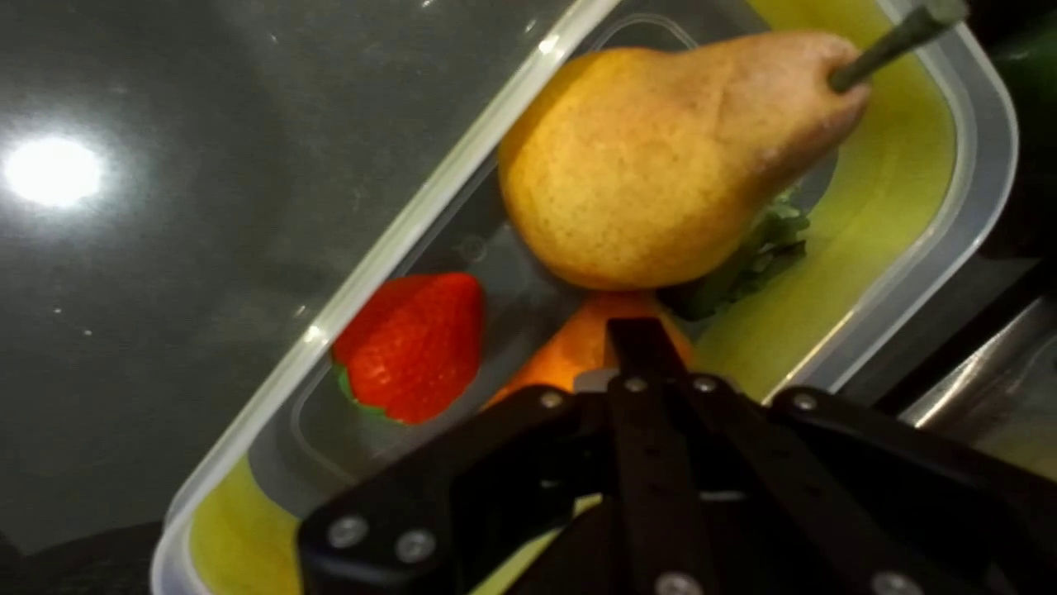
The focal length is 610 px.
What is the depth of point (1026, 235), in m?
0.232
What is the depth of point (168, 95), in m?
0.178
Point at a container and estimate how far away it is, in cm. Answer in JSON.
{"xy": [904, 197], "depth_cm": 17.2}
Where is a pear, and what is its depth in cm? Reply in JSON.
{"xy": [662, 139], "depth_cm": 12.9}
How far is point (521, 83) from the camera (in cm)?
18.7
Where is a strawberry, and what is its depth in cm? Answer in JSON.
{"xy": [405, 349], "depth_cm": 16.1}
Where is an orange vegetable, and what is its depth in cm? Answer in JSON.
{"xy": [571, 354], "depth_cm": 18.1}
